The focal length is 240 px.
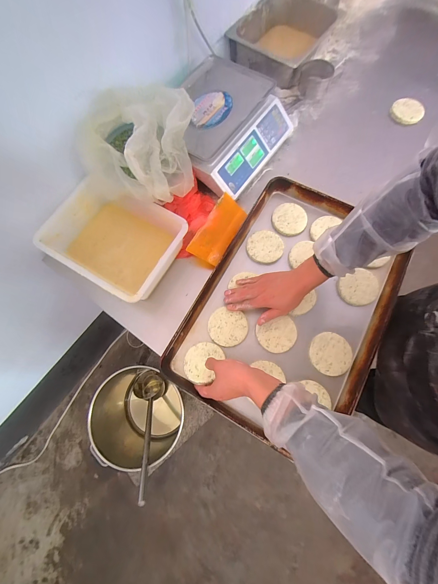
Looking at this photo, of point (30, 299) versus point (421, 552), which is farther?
point (30, 299)

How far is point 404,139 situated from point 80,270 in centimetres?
103.1

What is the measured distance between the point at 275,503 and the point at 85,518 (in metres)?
0.919

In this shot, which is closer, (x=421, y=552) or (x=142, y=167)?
(x=421, y=552)

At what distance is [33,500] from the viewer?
118.6cm

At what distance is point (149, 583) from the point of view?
43.43 inches

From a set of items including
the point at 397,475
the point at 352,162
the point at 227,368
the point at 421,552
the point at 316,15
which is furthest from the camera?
the point at 316,15

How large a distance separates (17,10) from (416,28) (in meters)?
1.373

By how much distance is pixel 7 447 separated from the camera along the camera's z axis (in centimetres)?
114.7

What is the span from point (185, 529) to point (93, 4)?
1.961m

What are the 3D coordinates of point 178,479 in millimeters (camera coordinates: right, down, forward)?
(-202, 930, 1200)

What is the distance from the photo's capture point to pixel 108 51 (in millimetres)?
746

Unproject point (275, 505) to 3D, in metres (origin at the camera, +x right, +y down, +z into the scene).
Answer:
(0.266, 1.011, 1.143)

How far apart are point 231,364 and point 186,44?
0.903m

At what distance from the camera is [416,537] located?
0.241 metres

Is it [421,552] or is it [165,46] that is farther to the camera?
[165,46]

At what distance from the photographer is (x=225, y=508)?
3.819 ft

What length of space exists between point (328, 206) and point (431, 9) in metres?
1.097

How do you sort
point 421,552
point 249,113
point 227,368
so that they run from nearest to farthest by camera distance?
1. point 421,552
2. point 227,368
3. point 249,113

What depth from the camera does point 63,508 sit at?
1.179 meters

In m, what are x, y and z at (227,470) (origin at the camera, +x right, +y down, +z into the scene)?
(0.041, 0.884, 1.199)

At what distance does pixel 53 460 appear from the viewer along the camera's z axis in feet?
4.048

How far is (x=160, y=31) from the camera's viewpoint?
2.207 ft
